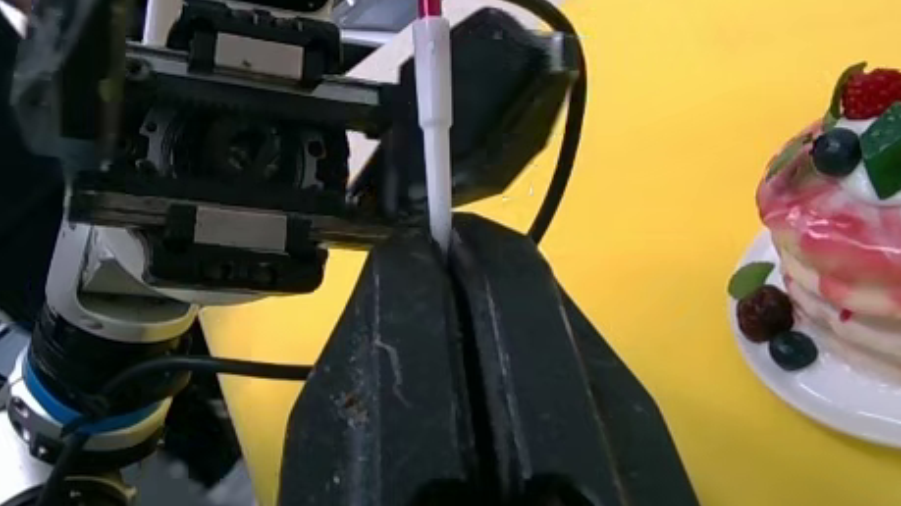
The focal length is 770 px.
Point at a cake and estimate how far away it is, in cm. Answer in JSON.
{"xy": [880, 202], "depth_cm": 21.3}
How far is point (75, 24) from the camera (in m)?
0.123
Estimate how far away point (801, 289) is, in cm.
24.7
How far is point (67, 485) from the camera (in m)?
0.310
